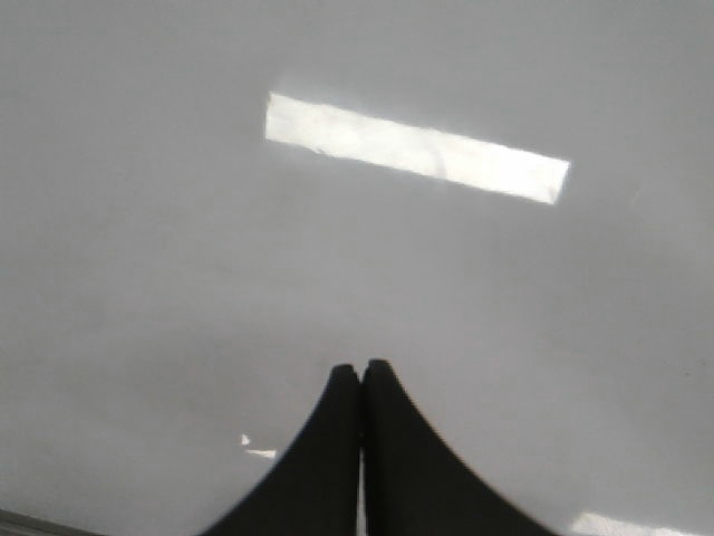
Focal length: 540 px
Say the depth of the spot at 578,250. Roughly 22.1 centimetres.
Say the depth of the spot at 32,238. Roughly 20.1 centimetres.
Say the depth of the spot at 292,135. Roughly 22.5 centimetres.
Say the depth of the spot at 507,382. Roughly 20.7 centimetres.
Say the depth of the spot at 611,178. Roughly 23.1 centimetres.
